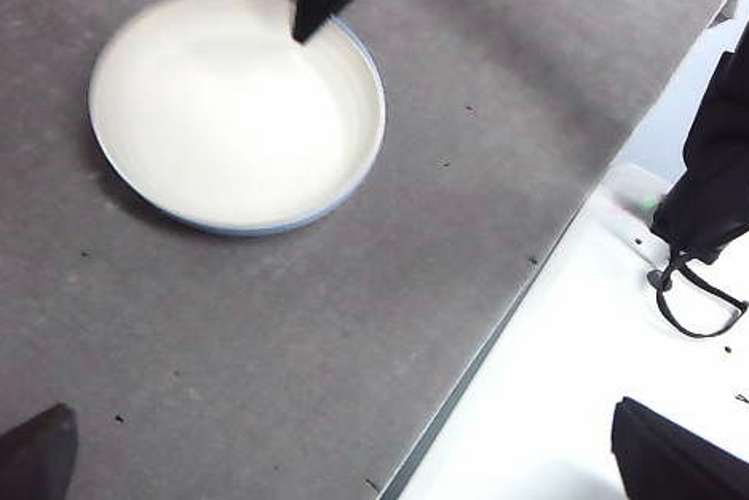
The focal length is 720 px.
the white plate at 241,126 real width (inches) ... 8.8
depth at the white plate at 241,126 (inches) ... 22.5
